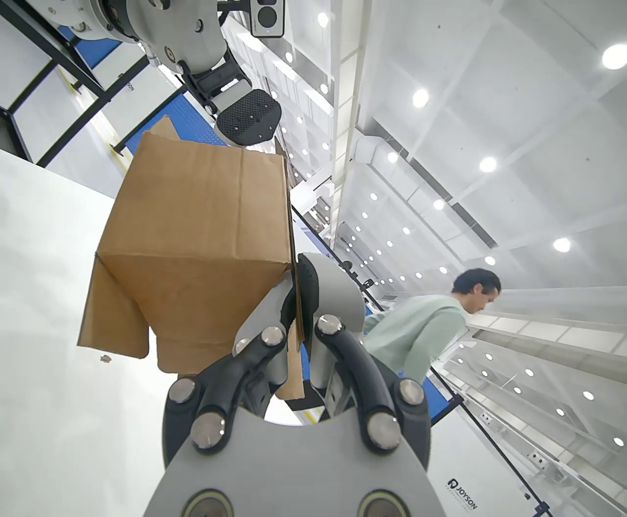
Prompt: Are the camera and pixel column 400, row 415 separated by more than 6 in?
Response: no

Prompt: Please tell me the depth of pixel column 492, row 481 as seen from the camera. Tell me briefly.
Response: 78.4 in or so.

Prompt: Please report the distance between the lens and pixel column 101, row 407. Tell me briefly.
Response: Looks like 10.5 in.

Prompt: distance camera pixel column 323, row 382
Tell me briefly.
Response: 3.4 in, roughly.

Prompt: Depth ordering question: pixel column 160, row 23 in front of pixel column 464, row 461 relative to the camera?
Response: yes

